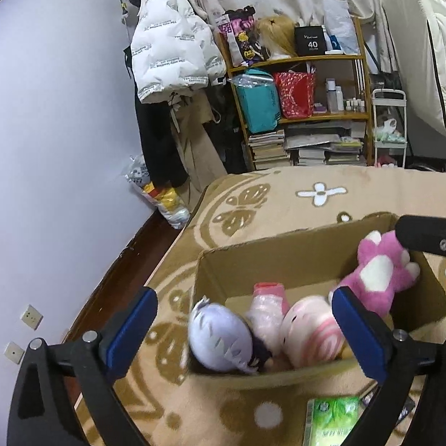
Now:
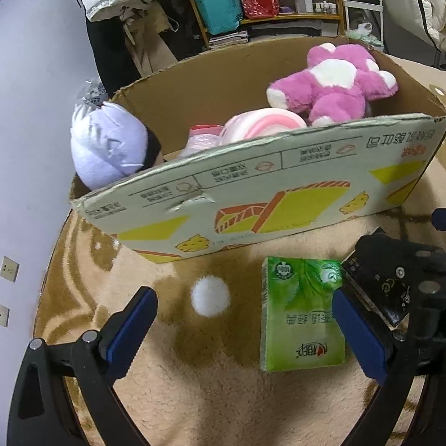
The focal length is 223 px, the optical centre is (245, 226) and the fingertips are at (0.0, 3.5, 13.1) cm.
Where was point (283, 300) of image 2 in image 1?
[321, 424]
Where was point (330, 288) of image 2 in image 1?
[350, 414]
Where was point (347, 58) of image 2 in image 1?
[388, 252]
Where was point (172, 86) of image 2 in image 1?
[247, 257]
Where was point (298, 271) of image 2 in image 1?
[332, 407]
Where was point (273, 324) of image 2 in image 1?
[314, 437]
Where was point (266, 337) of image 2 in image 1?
[309, 443]
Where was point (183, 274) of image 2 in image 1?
[247, 400]
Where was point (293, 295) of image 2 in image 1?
[328, 420]
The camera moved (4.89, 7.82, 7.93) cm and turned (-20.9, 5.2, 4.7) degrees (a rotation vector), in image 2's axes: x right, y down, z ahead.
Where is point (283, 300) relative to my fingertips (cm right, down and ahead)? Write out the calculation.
Same point in image 1: (321, 424)
Lens distortion: too large to triangulate
Depth ≈ 12.8 cm
Right of the camera ≈ 2.3 cm
Down from the camera ≈ 4.5 cm
Offset = (right, down, depth) - fingertips = (2.3, 4.5, 12.8) - (0.0, 3.5, 13.1) = (2.3, 1.0, -0.3) cm
Would closing now pinch that exact spot? maybe
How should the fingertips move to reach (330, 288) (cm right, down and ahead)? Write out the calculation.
Same point in image 1: (350, 414)
Lens distortion: too large to triangulate
Depth ≈ 13.4 cm
Right of the camera ≈ 5.6 cm
Down from the camera ≈ 4.0 cm
Offset = (right, down, depth) - fingertips = (5.6, 4.0, 13.4) - (0.0, 3.5, 13.1) = (5.6, 0.5, 0.3) cm
Would closing now pinch that exact spot? no
